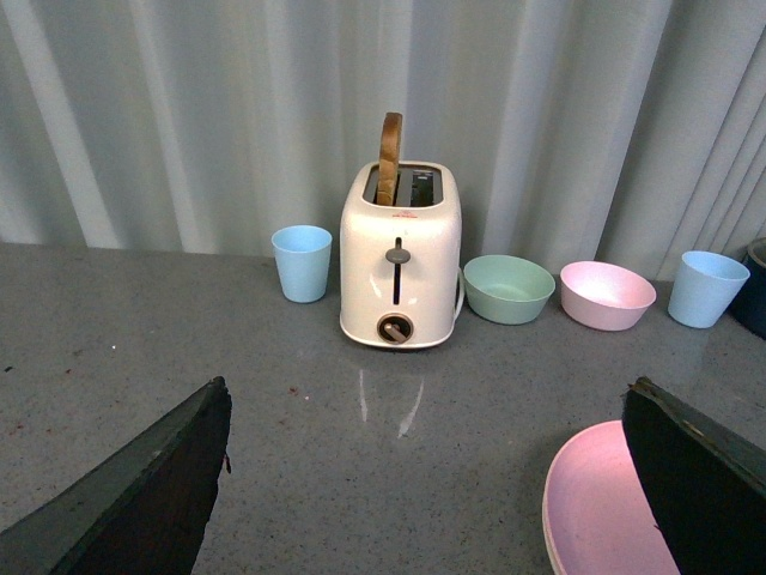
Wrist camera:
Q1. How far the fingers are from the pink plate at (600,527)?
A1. 13.9 inches.

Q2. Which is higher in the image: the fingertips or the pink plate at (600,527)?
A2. The fingertips.

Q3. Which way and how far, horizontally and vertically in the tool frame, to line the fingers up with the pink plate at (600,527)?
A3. 6.4 inches to the right, 10.8 inches down.

